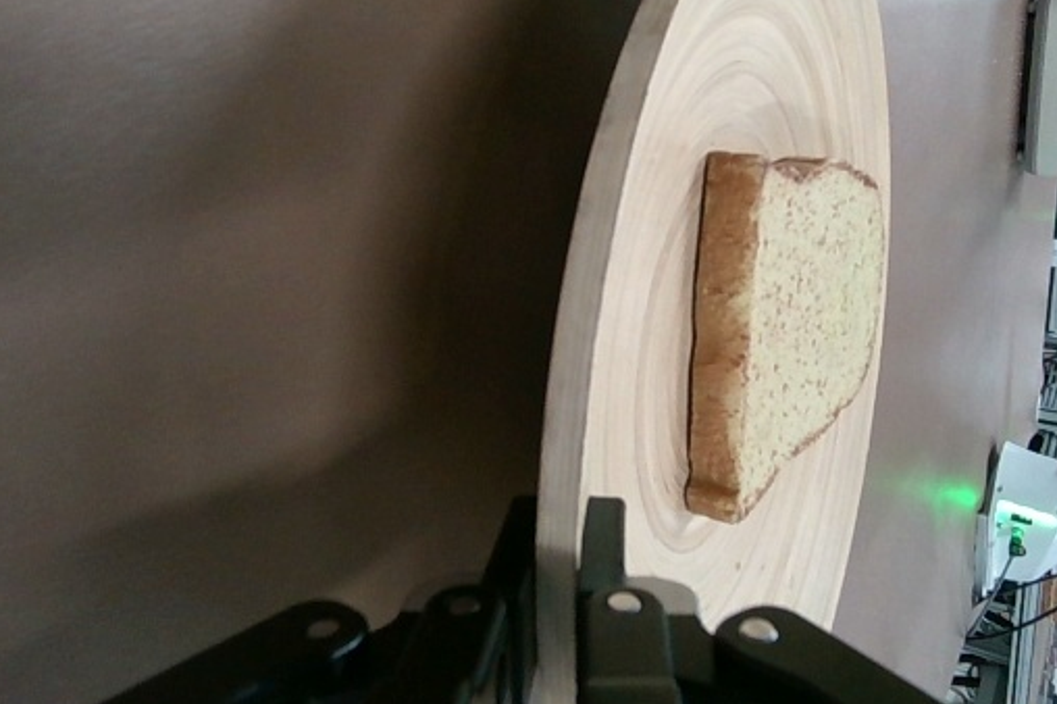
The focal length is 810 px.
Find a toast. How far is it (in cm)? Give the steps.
Position in the image: (795, 328)
Edges: (775, 481), (797, 158)
Span in the image = sqrt((797 - 775)**2 + (481 - 158)**2) = 324 px
Physical span ~ 10.9 cm
Depth = focal length * physical span / span in the image = 810 * 10.9 / 324 = 27.2 cm
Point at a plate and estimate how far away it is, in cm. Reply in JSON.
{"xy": [754, 36], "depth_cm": 24.6}
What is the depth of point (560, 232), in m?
0.235
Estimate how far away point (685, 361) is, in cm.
24.8
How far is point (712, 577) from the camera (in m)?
0.277
